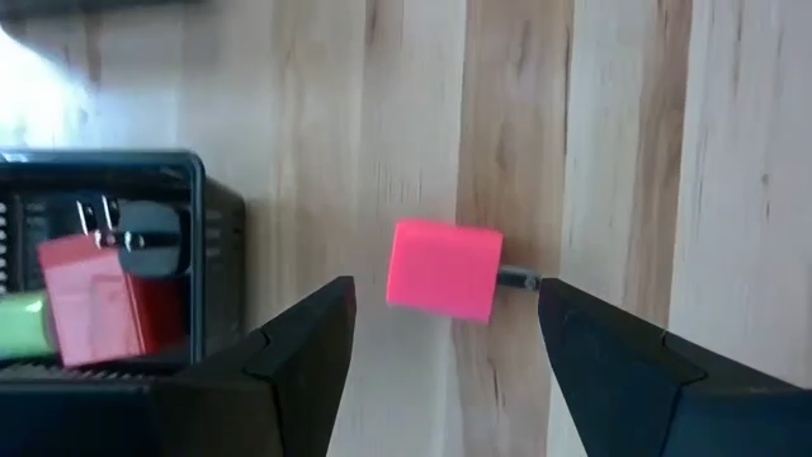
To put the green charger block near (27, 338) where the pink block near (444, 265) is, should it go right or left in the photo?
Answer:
right
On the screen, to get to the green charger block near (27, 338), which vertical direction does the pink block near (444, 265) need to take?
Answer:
down
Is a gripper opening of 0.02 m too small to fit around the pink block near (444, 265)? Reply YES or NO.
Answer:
YES
